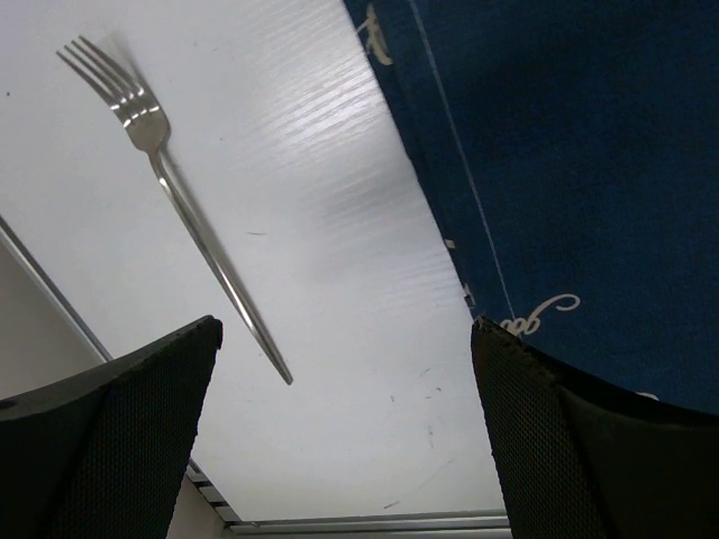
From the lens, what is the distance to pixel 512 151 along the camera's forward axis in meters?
0.19

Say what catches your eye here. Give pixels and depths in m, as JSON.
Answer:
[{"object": "fork", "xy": [180, 202], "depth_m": 0.248}]

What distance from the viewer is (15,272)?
1.148 ft

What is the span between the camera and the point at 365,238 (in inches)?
9.22

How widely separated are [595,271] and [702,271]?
4.3 centimetres

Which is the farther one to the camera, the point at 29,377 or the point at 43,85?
the point at 29,377

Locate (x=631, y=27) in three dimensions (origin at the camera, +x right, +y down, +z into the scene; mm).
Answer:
(101, -91, 161)

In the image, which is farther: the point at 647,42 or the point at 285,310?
the point at 285,310

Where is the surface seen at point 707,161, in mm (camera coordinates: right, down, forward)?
(139, -45, 174)

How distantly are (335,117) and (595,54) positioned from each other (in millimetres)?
110

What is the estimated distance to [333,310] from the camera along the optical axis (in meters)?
0.26

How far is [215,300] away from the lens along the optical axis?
283 mm

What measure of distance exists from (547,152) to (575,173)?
0.02 metres

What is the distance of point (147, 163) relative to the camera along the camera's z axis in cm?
24.7

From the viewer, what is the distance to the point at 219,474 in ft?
1.24

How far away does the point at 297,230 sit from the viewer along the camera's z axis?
0.24 meters

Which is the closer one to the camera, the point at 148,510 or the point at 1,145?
the point at 148,510
